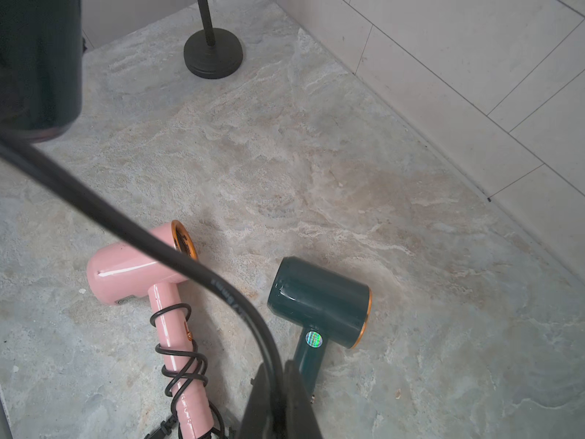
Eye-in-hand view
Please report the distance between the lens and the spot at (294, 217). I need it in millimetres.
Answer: 393 mm
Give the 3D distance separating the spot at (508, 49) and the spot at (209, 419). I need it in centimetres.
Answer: 55.2 cm
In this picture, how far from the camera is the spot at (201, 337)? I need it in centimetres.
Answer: 31.6 cm
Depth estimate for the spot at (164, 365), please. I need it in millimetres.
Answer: 274 mm
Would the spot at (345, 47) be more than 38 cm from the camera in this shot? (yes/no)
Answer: Yes
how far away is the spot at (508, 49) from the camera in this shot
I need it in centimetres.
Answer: 34.2 cm
